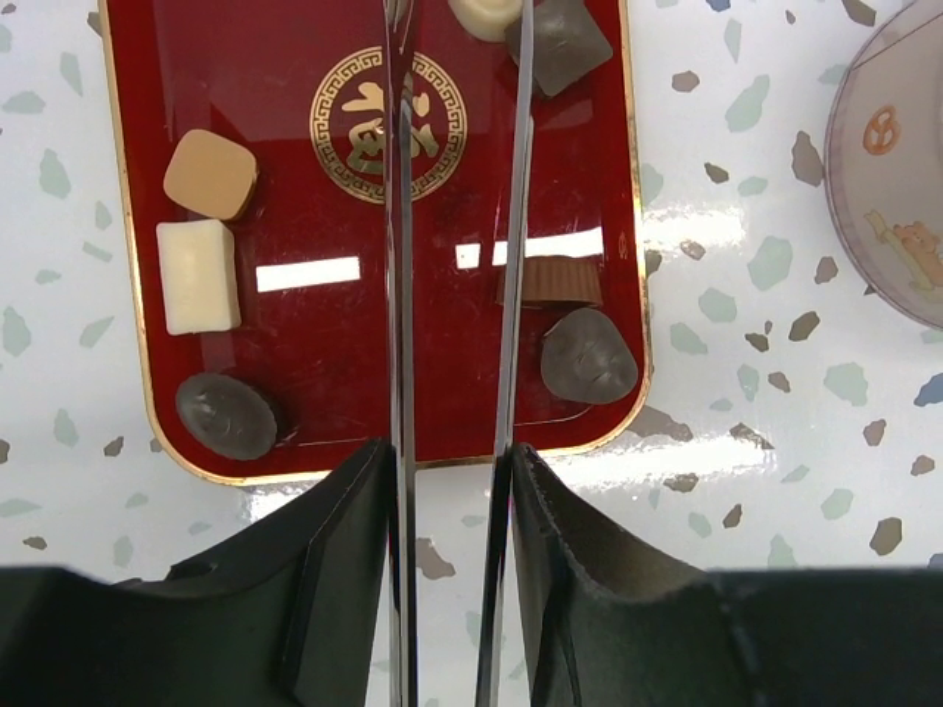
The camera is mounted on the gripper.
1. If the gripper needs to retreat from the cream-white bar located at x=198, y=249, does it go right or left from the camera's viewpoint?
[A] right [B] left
A
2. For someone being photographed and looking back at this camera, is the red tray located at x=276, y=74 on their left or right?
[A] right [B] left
A
